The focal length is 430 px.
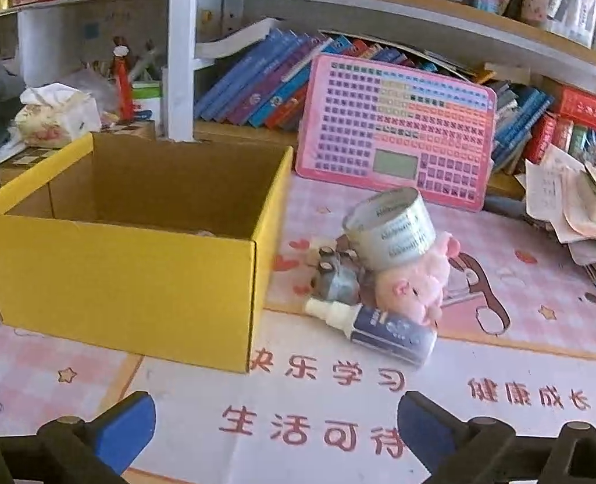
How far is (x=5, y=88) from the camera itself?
2.069ft

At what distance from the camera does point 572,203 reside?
569 millimetres

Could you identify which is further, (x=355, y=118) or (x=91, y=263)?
(x=355, y=118)

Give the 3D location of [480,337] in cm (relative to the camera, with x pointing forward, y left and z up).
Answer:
(40.4, -18.5, -9.1)

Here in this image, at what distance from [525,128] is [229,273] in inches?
26.59

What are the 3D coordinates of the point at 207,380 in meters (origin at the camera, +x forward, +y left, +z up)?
(0.317, 0.069, -0.106)

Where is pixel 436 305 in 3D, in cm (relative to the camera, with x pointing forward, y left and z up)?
(38.4, -12.8, -5.6)

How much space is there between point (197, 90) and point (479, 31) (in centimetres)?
52.7

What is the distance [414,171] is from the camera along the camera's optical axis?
27.07 inches

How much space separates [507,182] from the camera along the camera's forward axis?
73.2 centimetres

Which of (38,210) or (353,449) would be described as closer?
(353,449)

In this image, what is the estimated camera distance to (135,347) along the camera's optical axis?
1.065 feet

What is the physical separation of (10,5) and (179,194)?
2.455 feet

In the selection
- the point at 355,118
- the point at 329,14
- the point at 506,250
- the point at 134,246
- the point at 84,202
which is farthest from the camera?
the point at 329,14

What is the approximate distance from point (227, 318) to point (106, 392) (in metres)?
0.111

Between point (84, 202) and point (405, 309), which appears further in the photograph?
point (84, 202)

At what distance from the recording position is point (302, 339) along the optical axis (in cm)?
37.1

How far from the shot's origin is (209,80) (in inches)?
30.98

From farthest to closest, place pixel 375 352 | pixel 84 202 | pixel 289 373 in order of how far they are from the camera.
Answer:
pixel 84 202 → pixel 375 352 → pixel 289 373

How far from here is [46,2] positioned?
69.5 centimetres

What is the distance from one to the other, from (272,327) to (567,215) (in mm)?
457

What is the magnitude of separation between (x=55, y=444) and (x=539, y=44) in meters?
0.844

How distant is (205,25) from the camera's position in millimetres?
789
